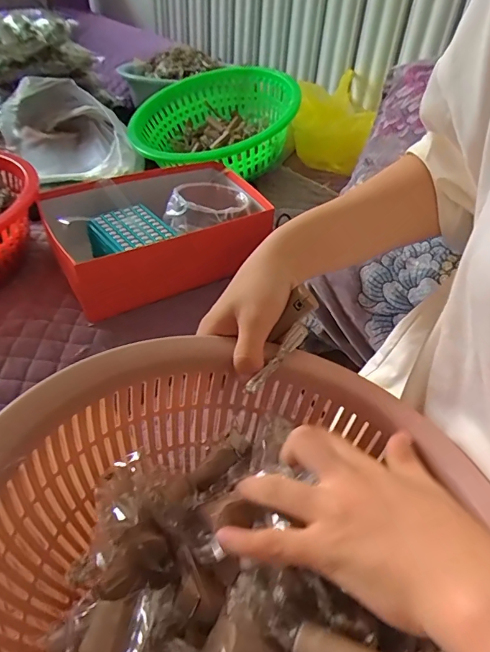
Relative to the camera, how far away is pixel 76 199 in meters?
0.66

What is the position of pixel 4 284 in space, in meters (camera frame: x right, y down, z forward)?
(-0.333, -0.057, 0.594)

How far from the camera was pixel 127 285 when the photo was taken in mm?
565

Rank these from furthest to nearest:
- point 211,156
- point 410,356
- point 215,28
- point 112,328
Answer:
point 215,28, point 211,156, point 112,328, point 410,356

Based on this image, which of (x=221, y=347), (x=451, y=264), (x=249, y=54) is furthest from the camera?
(x=249, y=54)

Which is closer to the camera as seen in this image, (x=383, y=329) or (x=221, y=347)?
(x=221, y=347)

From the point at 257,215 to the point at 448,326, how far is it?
15.82 inches

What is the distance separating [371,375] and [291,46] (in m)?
1.20

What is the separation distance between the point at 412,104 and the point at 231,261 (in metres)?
0.34

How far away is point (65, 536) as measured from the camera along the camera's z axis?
25.6cm

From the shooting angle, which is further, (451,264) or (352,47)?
(352,47)

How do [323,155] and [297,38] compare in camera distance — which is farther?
[297,38]

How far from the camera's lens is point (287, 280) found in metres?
0.32

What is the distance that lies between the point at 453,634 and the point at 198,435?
0.20 meters

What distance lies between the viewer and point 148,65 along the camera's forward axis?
118.2 cm

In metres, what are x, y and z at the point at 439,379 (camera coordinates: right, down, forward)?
(0.132, 0.037, 0.292)

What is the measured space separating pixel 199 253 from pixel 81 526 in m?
0.41

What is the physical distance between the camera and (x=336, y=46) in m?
1.11

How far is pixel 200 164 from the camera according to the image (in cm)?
73.5

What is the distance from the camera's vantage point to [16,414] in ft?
0.73

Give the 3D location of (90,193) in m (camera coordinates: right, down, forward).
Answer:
(-0.237, -0.203, 0.658)

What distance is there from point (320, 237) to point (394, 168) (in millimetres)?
96

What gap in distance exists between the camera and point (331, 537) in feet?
0.67
